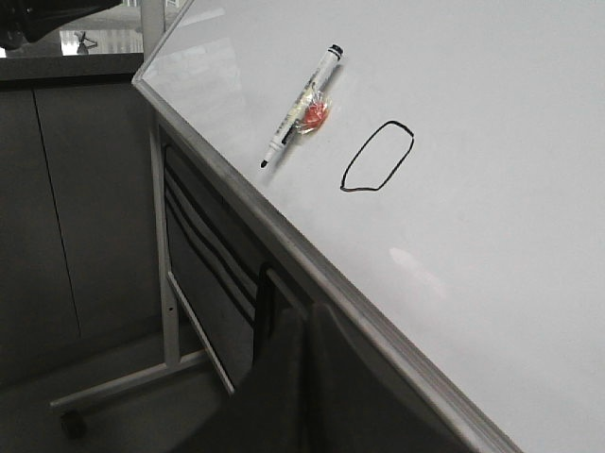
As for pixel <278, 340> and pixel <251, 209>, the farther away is pixel <251, 209>.
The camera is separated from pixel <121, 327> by 1.315 m.
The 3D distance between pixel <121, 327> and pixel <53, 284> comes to 0.255 m.
